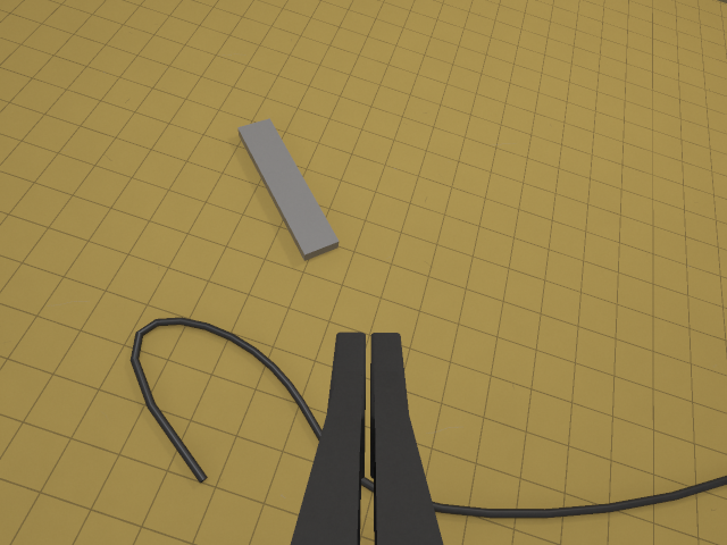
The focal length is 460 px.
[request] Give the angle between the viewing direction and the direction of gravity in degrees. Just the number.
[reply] 27
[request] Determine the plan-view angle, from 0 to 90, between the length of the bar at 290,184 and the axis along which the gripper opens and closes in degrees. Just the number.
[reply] 61
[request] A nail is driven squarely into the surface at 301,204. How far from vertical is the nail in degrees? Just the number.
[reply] 0
